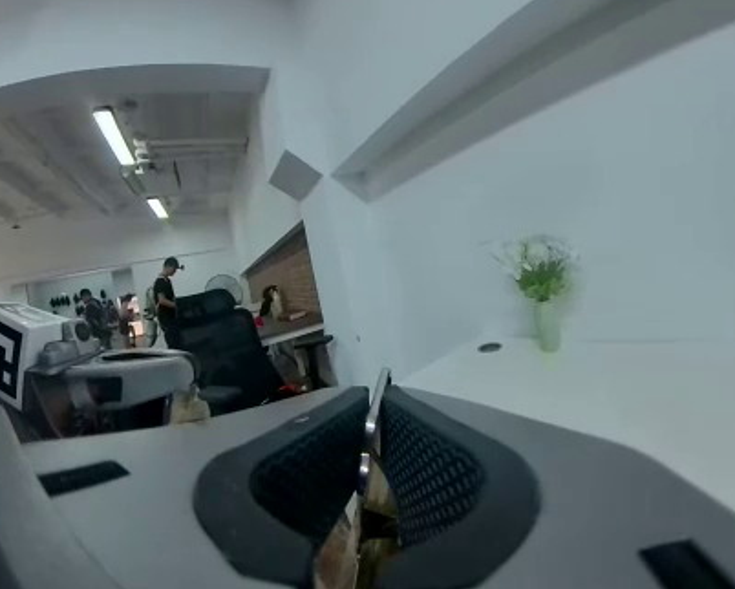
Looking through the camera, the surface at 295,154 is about 1128 mm away.
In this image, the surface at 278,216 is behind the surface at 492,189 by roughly 1606 mm.
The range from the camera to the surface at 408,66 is 632 mm.
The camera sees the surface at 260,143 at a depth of 2441 mm.
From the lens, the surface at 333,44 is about 906 mm away.
